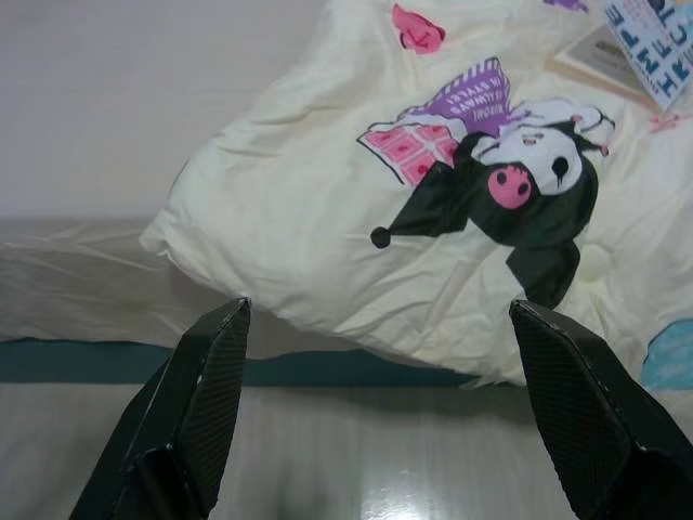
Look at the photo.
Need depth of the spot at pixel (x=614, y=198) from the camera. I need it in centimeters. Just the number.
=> 41.9
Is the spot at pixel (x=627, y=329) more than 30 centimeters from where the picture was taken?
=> Yes
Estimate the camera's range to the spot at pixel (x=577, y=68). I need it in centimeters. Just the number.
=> 53.7
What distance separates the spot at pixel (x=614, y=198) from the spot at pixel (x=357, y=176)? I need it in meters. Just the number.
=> 0.246
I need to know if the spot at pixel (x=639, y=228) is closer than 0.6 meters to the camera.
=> Yes
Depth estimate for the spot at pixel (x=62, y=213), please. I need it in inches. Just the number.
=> 20.2
